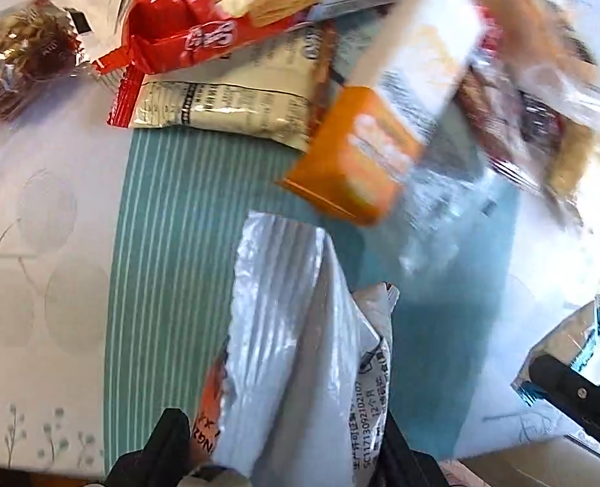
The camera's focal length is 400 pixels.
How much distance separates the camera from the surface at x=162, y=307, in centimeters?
18.2 centimeters.

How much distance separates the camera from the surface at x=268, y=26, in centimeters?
14.7 centimeters.

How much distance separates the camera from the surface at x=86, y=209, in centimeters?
16.6 centimeters.

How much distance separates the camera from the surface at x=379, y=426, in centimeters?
9.1 centimeters.

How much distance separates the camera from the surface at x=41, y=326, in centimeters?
16.1 centimeters.

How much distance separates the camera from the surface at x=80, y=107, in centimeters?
16.1 centimeters.

